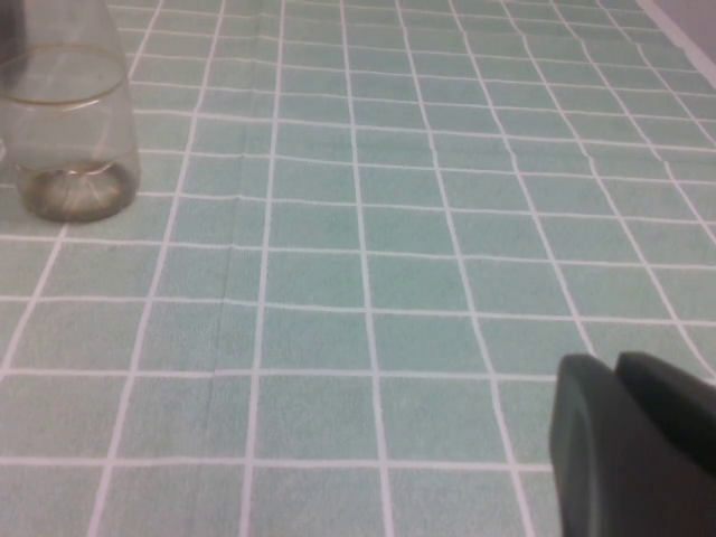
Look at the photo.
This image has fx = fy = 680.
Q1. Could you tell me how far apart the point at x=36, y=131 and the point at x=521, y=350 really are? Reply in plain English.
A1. Straight-line distance, the point at x=36, y=131 to the point at x=521, y=350: 0.239 m.

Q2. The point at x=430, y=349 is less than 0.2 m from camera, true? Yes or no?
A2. no

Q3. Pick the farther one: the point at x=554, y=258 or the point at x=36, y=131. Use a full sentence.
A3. Given the point at x=554, y=258 and the point at x=36, y=131, the farther one from the lens is the point at x=554, y=258.

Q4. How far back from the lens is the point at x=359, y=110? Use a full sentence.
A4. Seen from the camera, the point at x=359, y=110 lies at a depth of 0.454 m.

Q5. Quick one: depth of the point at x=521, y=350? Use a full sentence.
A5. The photo places the point at x=521, y=350 at a depth of 0.305 m.

